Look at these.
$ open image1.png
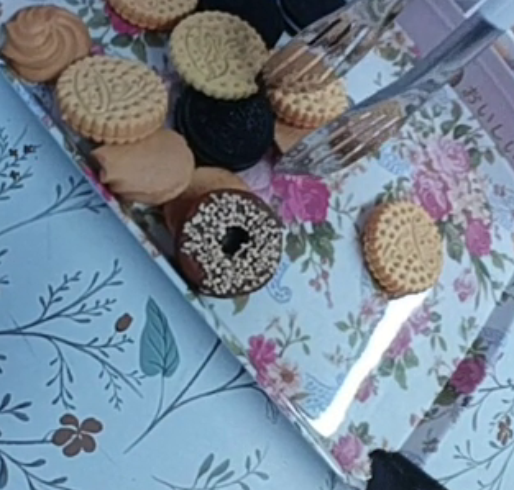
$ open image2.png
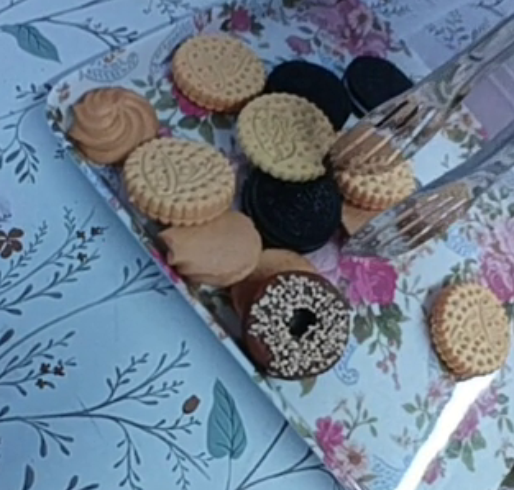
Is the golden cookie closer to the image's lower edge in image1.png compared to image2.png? No
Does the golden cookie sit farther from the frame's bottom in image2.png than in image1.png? No
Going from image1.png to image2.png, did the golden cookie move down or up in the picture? Down
